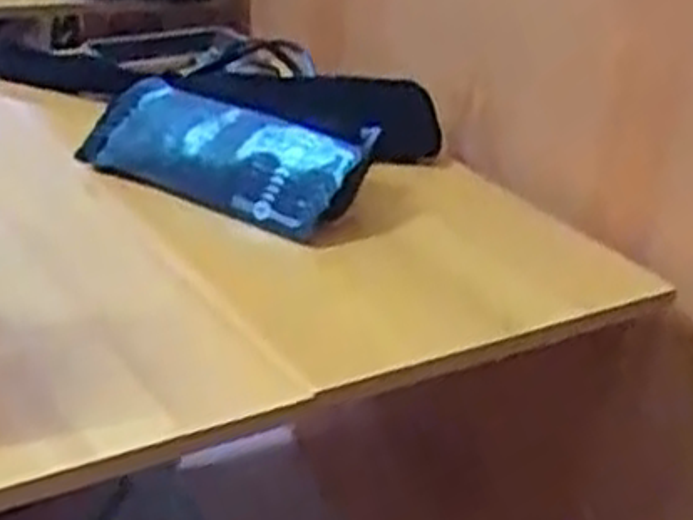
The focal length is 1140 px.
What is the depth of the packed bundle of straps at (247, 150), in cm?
86.7
